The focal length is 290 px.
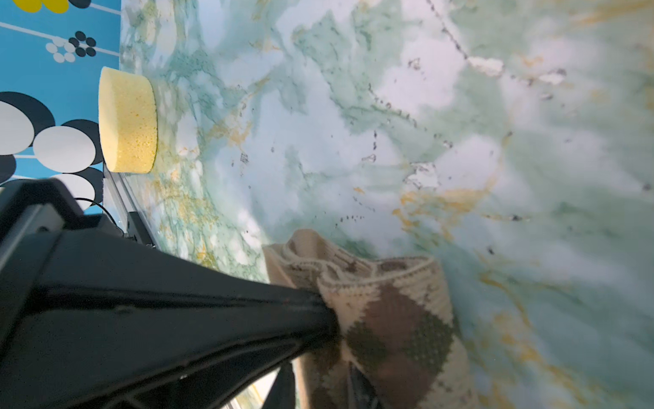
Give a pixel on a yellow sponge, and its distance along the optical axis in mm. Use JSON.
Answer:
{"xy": [128, 118], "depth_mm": 281}

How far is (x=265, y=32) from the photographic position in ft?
0.533

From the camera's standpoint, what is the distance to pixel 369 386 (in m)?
0.077

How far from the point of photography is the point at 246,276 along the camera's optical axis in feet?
0.622

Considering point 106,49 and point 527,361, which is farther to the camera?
point 106,49

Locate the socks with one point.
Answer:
(398, 333)

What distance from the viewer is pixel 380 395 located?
0.251 feet

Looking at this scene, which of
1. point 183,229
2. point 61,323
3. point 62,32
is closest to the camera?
point 61,323

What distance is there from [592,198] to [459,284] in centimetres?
4.1

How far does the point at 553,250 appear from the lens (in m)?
0.078

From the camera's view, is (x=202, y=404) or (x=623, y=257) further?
(x=202, y=404)

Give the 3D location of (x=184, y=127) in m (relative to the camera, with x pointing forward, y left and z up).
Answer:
(0.250, 0.126, 0.064)

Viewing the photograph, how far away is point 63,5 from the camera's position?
403mm

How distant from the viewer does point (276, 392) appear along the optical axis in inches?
3.01

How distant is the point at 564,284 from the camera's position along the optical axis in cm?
7.7

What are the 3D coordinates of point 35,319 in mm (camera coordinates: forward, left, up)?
(62, 66, -24)

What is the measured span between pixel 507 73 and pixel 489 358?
8.1cm

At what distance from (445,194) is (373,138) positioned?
3.5 centimetres

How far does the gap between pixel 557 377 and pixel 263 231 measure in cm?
14.2
